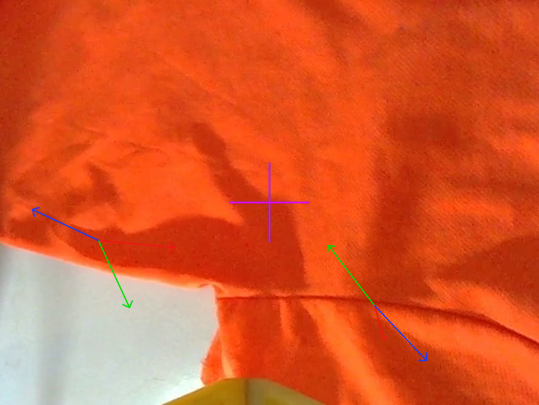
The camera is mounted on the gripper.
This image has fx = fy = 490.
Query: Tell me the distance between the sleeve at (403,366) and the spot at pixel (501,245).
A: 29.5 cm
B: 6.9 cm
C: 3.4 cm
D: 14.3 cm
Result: B: 6.9 cm
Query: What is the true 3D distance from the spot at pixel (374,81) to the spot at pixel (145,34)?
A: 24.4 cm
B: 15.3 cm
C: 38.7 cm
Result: B: 15.3 cm
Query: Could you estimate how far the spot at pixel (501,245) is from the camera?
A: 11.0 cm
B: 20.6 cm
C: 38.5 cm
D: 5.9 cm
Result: B: 20.6 cm
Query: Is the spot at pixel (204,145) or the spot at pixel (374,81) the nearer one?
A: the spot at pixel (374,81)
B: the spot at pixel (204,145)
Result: A: the spot at pixel (374,81)
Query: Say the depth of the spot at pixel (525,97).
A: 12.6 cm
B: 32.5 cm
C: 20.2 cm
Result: C: 20.2 cm
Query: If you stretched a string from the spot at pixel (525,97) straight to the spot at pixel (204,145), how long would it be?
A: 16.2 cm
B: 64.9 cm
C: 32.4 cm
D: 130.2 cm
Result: A: 16.2 cm
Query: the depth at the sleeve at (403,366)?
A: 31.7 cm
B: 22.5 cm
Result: B: 22.5 cm
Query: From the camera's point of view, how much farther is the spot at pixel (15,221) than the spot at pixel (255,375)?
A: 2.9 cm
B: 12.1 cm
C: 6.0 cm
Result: B: 12.1 cm
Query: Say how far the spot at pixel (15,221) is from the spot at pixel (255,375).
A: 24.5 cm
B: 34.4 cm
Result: A: 24.5 cm
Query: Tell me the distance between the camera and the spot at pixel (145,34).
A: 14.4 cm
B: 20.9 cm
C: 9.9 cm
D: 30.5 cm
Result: D: 30.5 cm
